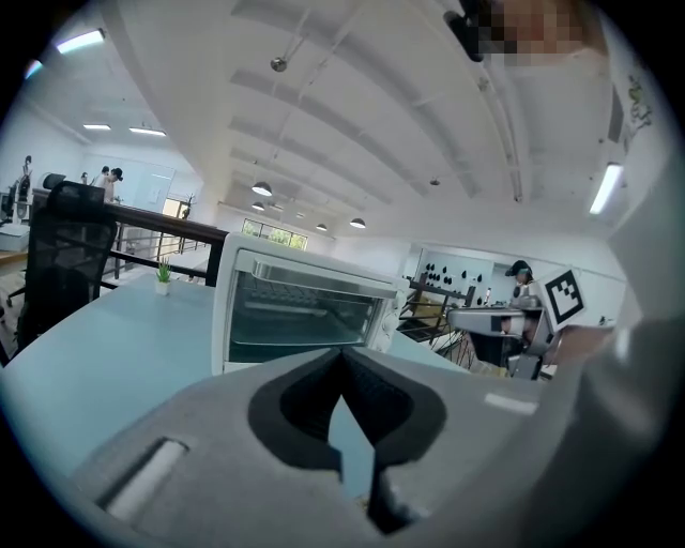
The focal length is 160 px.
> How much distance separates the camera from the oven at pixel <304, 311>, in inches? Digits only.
20.2
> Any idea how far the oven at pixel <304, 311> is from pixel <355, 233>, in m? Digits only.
5.979
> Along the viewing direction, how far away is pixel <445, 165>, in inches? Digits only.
116.5
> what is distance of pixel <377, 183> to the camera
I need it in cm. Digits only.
468.7
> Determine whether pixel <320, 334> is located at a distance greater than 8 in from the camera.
Yes
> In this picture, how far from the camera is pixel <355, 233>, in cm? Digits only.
624.2
